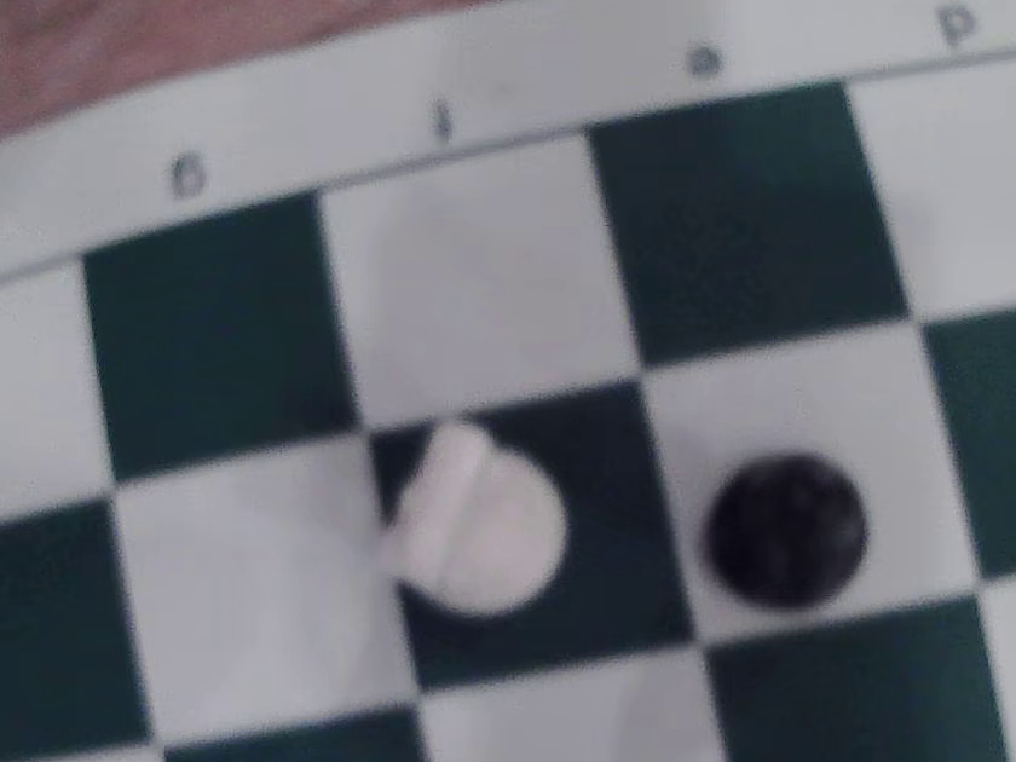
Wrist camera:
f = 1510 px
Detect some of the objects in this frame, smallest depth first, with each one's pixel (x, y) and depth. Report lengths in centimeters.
- white chess piece: [478, 529], 17.0 cm
- black chess piece: [786, 531], 17.4 cm

